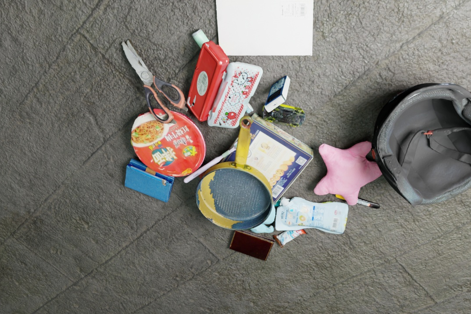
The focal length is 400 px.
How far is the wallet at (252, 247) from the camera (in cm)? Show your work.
Edge pixels: (232, 237), (270, 250)
Real span ≈ 12.2 cm
Span in pixels = √((270 − 232)² + (250 − 237)²) = 40 px
Depth = focal length × real span ÷ span in pixels = 400 × 12.2 ÷ 40 = 122.0 cm
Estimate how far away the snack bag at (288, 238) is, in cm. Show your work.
Edge pixels: (277, 243), (303, 229)
Real span ≈ 8.6 cm
Span in pixels = √((303 − 277)² + (243 − 229)²) = 30 px
Depth = focal length × real span ÷ span in pixels = 400 × 8.6 ÷ 30 = 114.7 cm
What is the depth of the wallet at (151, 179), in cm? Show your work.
Edge pixels: (125, 171), (171, 189)
Real span ≈ 13.8 cm
Span in pixels = √((171 − 125)² + (189 − 171)²) = 49 px
Depth = focal length × real span ÷ span in pixels = 400 × 13.8 ÷ 49 = 112.7 cm
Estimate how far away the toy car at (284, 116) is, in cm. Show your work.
Edge pixels: (263, 110), (304, 119)
Real span ≈ 10.1 cm
Span in pixels = √((304 − 263)² + (119 − 110)²) = 42 px
Depth = focal length × real span ÷ span in pixels = 400 × 10.1 ÷ 42 = 96.2 cm
